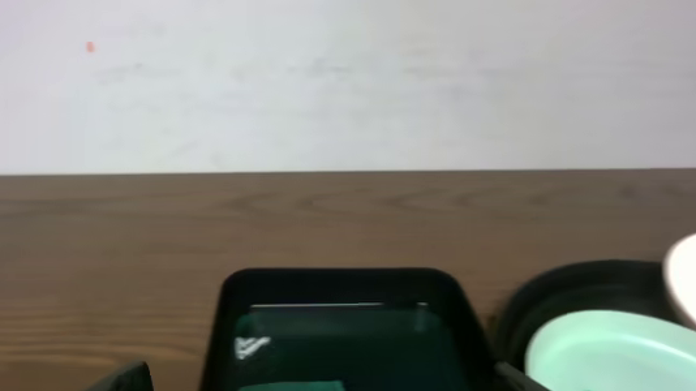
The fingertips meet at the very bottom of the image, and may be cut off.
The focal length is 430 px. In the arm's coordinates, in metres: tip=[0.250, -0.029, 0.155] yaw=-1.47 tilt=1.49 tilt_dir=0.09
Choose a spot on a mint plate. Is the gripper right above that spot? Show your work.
Mint plate: at (643, 370)
Going straight down, the gripper lands: below the picture
Error right in the picture ≈ 0.245 m
Error up in the picture ≈ 0.149 m
Picture right, in the arm's axes = (cos(yaw), sin(yaw)) = (cos(-1.47), sin(-1.47)) = (0.101, -0.995)
Picture up, in the arm's axes = (-sin(yaw), cos(yaw)) = (0.995, 0.101)
Move = error right × picture right + error up × picture up = 0.245 × (0.101, -0.995) + 0.149 × (0.995, 0.101) = (0.173, -0.229) m
New position = tip + move = (0.250, -0.029) + (0.173, -0.229) = (0.423, -0.258) m
Distance to move = √(0.173² + (-0.229)²) = 0.287 m
Lined up (within 0.02 m)? 0.287 ≥ 0.02, so no
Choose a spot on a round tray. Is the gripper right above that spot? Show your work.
Round tray: at (565, 293)
Going straight down, the gripper lands: below the picture
Error right in the picture ≈ 0.232 m
Error up in the picture ≈ 0.241 m
Picture right, in the arm's axes = (cos(yaw), sin(yaw)) = (cos(-1.47), sin(-1.47)) = (0.101, -0.995)
Picture up, in the arm's axes = (-sin(yaw), cos(yaw)) = (0.995, 0.101)
Move = error right × picture right + error up × picture up = 0.232 × (0.101, -0.995) + 0.241 × (0.995, 0.101) = (0.263, -0.206) m
New position = tip + move = (0.250, -0.029) + (0.263, -0.206) = (0.513, -0.235) m
Distance to move = √(0.263² + (-0.206)²) = 0.334 m
Lined up (within 0.02 m)? 0.334 ≥ 0.02, so no
